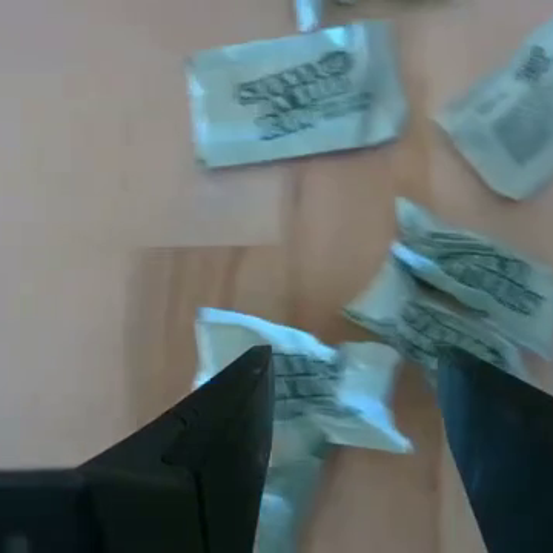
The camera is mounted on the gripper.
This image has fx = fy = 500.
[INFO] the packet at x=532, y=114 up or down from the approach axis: up
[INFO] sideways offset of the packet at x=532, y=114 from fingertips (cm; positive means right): 5.3
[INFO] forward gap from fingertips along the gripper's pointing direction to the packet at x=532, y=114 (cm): 5.4
